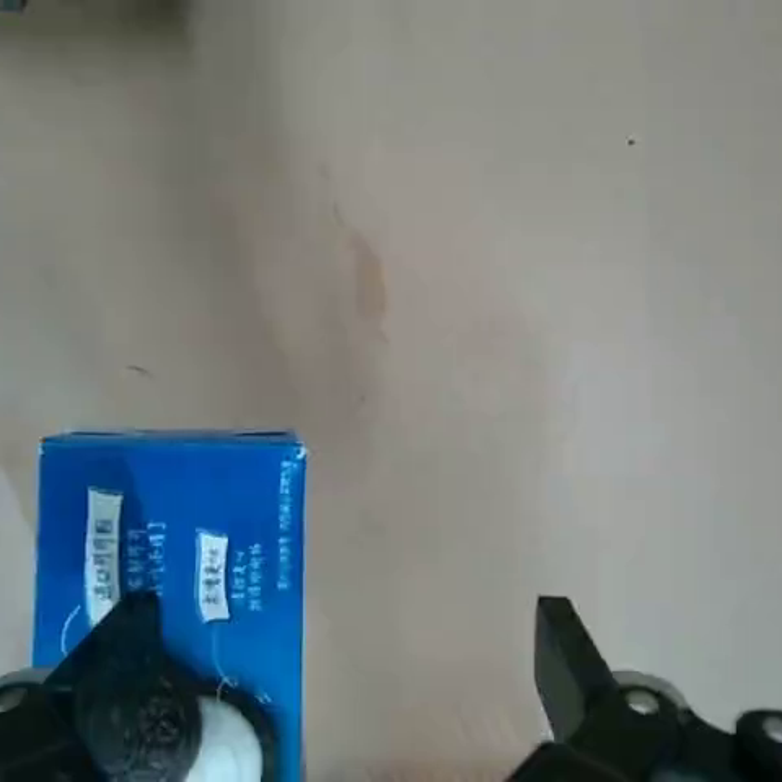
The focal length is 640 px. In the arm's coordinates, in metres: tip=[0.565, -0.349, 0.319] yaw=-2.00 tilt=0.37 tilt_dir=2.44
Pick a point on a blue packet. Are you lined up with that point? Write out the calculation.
Blue packet: pixel (191, 517)
Spot straight below the gripper: (429, 259)
Error right in the picture: about -0.047 m
Error up in the picture: about 0.011 m (measured in the arm's xy plane; from this camera angle, the point appears below the landing spot)
Picture right, in the arm's axes = (cos(yaw), sin(yaw)) = (cos(-2.00), sin(-2.00)) = (-0.416, -0.909)
Picture up, in the arm's axes = (-sin(yaw), cos(yaw)) = (0.909, -0.416)
Move = error right * picture right + error up * picture up = -0.047 * (-0.416, -0.909) + 0.011 * (0.909, -0.416) = (0.030, 0.038) m
Target = tip + move = (0.565, -0.349) + (0.030, 0.038) = (0.595, -0.311) m
Length of the move = sqrt(0.030^2 + 0.038^2) = 0.048 m
Lined up (within 0.02 m)? 0.048 >= 0.02, so no
